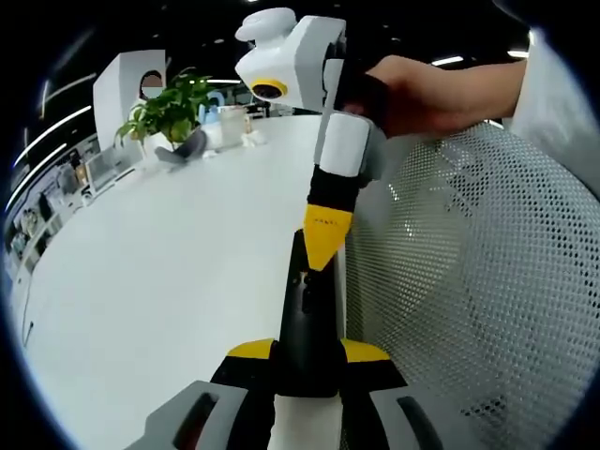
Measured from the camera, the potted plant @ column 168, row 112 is 0.381 m away.
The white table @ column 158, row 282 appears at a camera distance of 0.159 m.
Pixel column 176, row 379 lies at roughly 0.092 m from the camera.
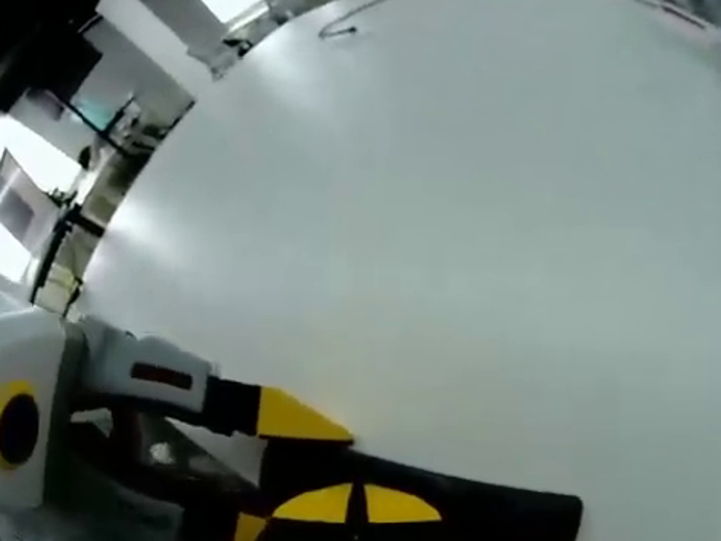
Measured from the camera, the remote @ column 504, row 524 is 0.082 m away.
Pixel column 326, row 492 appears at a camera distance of 0.087 m.
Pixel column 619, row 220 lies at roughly 0.135 m from the camera.
